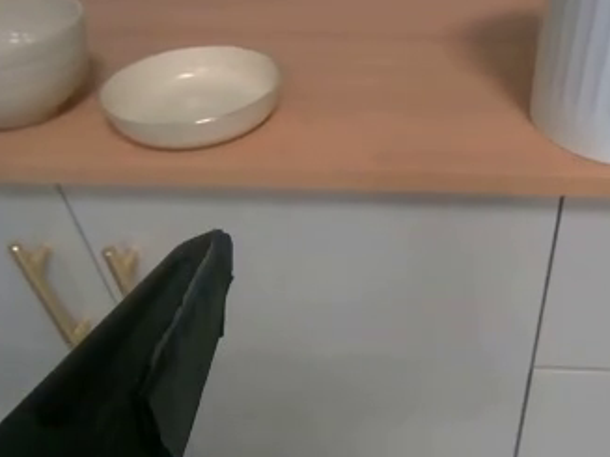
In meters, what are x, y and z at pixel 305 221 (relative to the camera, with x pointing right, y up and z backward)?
(0.003, 0.005, -0.475)

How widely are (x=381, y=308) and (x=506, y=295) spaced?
11.0 centimetres

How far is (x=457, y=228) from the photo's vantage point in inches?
17.68

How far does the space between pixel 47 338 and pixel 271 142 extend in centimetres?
35.1

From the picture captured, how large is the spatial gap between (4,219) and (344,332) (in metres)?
0.293

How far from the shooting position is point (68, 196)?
0.510 meters

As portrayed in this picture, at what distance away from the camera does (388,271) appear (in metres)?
0.495

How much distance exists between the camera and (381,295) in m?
0.519

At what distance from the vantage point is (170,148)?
46.4 cm

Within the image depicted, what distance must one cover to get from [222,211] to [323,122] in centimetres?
10.3

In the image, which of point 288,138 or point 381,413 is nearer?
point 288,138

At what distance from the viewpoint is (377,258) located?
1.600 feet

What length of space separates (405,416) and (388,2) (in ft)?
1.485

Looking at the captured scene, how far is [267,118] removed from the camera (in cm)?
49.2

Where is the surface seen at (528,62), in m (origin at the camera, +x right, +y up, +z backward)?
(0.201, 0.150, -0.527)

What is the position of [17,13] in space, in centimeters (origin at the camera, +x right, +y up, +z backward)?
(-22.8, 17.4, -55.8)

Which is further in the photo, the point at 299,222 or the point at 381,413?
the point at 381,413

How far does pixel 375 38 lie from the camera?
1.952 feet

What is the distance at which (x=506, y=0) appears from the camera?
65.0 cm

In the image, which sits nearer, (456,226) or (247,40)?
(456,226)

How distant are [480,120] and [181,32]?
333 millimetres
